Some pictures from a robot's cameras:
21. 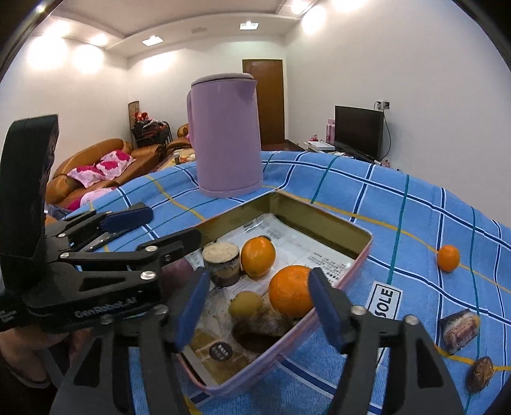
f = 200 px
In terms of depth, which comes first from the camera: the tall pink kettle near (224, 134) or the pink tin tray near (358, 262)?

The pink tin tray, I think.

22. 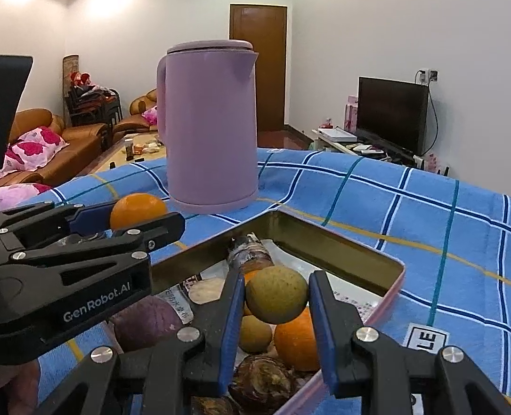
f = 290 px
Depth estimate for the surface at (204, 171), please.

Its depth is about 37.4 centimetres.

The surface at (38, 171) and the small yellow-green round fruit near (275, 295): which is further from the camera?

The surface at (38, 171) is more distant.

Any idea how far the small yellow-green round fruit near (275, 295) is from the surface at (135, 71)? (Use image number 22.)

Close to 451.6 centimetres.

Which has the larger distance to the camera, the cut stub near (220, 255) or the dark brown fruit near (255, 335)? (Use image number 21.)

I'd go with the cut stub.

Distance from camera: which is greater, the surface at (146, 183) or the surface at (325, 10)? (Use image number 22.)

It would be the surface at (325, 10).

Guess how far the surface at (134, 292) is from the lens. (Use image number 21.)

Depth: 7.6 centimetres.

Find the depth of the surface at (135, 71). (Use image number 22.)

370.6 centimetres.

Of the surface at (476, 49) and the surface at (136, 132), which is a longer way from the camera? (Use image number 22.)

The surface at (136, 132) is farther.

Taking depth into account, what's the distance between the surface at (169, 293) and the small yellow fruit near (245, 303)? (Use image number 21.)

Roughly 6.3 centimetres.

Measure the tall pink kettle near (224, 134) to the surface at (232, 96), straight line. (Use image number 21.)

6.8 centimetres or so.

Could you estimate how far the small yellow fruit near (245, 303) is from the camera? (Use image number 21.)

15.2 centimetres.

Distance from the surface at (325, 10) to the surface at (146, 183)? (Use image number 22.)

Just about 327.7 centimetres.

